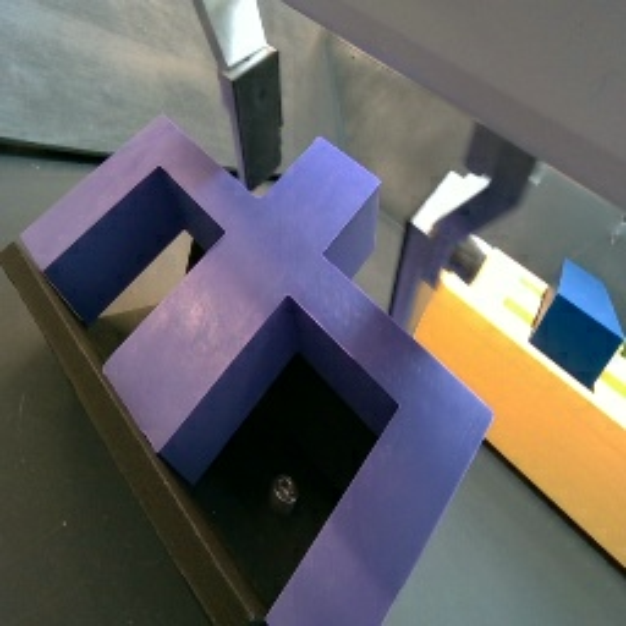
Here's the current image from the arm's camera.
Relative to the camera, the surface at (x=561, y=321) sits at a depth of 9 inches.
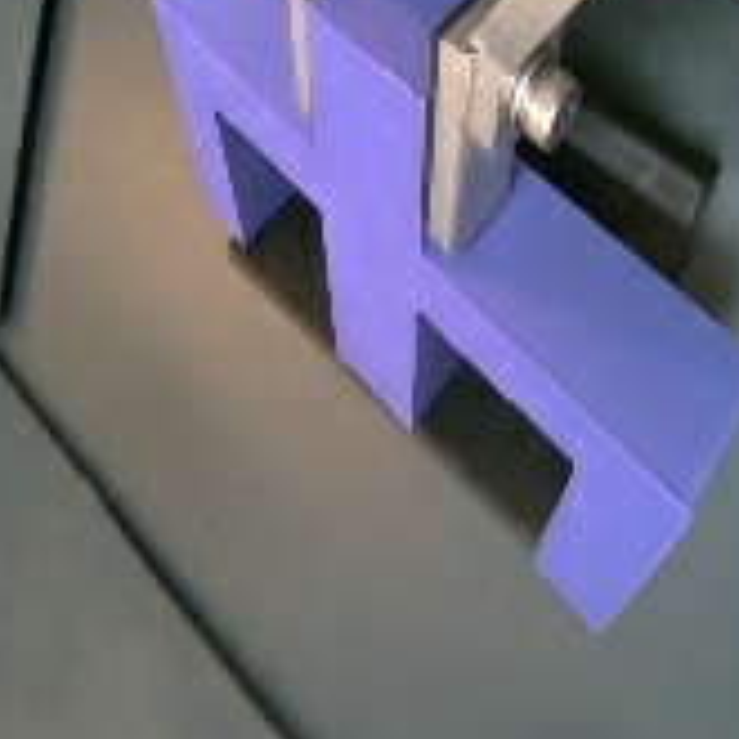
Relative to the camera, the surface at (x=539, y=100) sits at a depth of 4 inches.
